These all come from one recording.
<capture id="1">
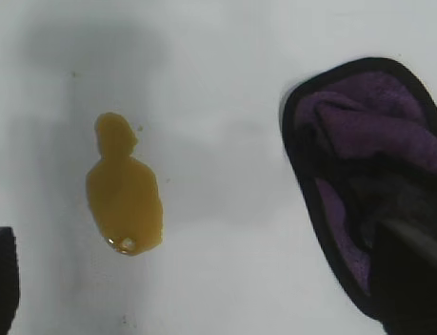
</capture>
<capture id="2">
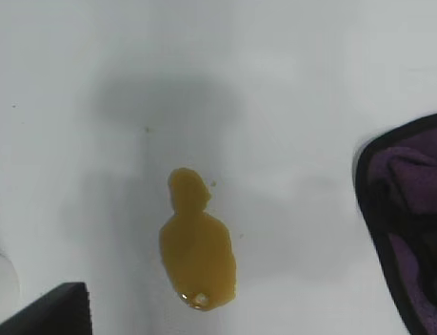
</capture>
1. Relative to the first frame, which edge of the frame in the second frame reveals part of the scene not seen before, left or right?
left
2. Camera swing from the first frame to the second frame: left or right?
left
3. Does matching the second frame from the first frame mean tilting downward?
no
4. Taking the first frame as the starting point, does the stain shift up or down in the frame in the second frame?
down
